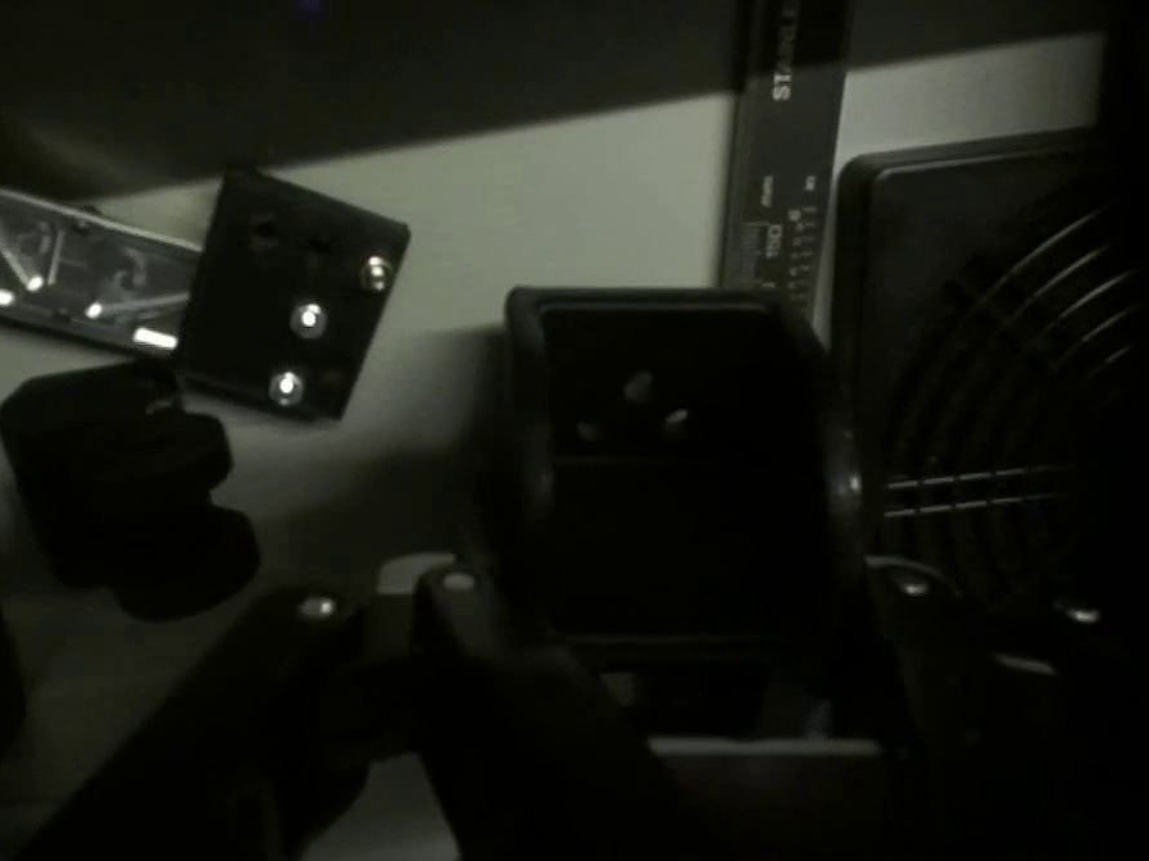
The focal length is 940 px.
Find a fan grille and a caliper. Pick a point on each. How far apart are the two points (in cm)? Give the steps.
Fan grille: pixel (1017, 386), depth ≈ 16.8 cm
Caliper: pixel (780, 132), depth ≈ 15.4 cm
Offset across the image ≈ 6.3 cm
Depth offset = 16.8 − 15.4 = 1.4 cm
Distance = √(offset across the image² + depth offset²) = √(6.3² + 1.4²) = 6.5 cm
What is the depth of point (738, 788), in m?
0.090
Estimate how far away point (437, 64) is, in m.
0.151
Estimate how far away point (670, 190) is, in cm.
16.1
